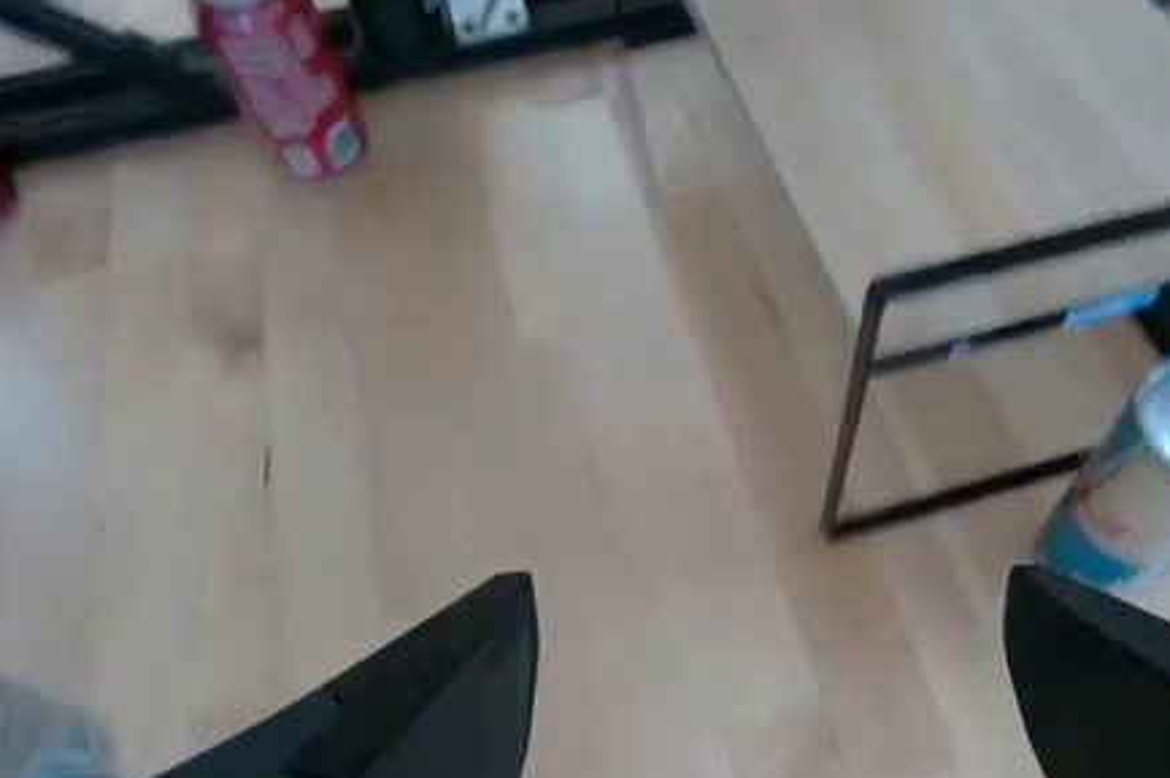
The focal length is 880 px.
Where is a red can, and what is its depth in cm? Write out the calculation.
Pixel: (290, 95)
Opposite edges: (237, 96), (333, 52)
Span in the image = √((333 - 237)² + (96 - 52)²) = 106 px
Physical span ≈ 6.0 cm
Distance = focal length · physical span / span in the image = 880 · 6.0 / 106 = 49.8 cm
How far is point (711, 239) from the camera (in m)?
0.532
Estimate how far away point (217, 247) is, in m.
0.544
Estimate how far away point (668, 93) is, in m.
0.600
